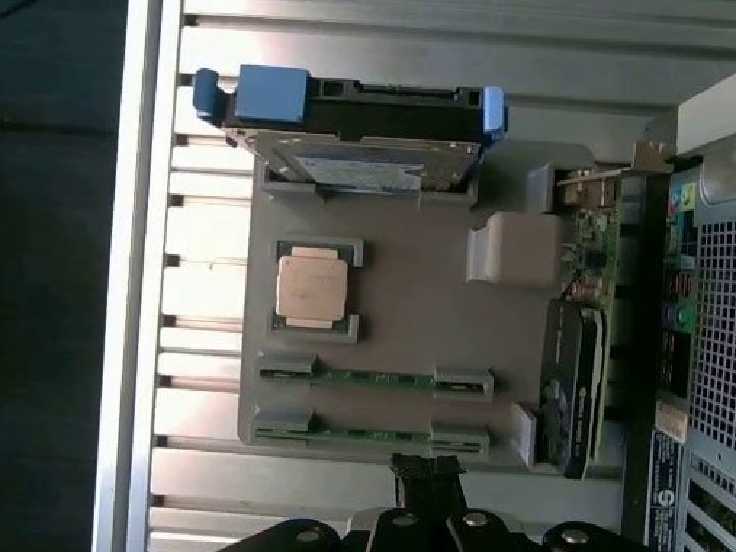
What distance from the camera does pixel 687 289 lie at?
1.038ft

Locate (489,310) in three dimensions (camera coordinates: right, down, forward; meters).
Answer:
(0.078, 0.022, 0.362)

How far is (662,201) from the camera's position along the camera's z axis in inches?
13.54

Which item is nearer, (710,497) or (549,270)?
(549,270)

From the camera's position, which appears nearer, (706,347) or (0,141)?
(706,347)

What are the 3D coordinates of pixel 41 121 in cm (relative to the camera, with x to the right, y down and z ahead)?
(-72.0, -34.2, 128.4)

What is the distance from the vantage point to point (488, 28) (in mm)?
370

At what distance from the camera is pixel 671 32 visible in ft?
1.185

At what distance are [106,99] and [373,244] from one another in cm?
113.3

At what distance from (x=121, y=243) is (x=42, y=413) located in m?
1.088

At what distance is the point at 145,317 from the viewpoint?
0.386 m

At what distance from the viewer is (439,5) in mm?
372

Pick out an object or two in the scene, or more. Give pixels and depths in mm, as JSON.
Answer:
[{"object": "ram", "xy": [372, 436], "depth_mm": 358}]

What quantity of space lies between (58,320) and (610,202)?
1.277m

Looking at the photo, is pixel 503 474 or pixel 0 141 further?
pixel 0 141

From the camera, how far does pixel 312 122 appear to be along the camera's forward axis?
0.219 metres

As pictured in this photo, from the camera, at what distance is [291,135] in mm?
225

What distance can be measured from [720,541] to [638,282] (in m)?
0.151
